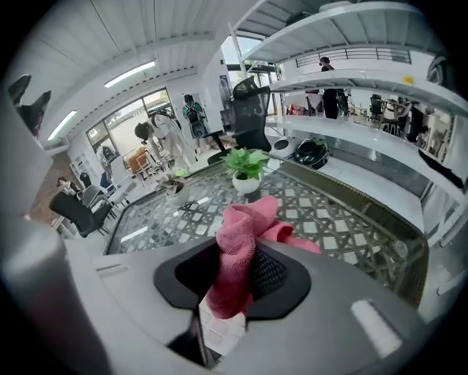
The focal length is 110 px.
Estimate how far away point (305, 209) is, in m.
0.190
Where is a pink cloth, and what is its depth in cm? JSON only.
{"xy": [238, 253], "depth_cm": 7.5}
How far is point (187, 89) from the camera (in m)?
3.045
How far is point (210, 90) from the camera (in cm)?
334.9
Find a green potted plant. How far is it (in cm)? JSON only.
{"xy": [243, 163], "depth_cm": 20.9}
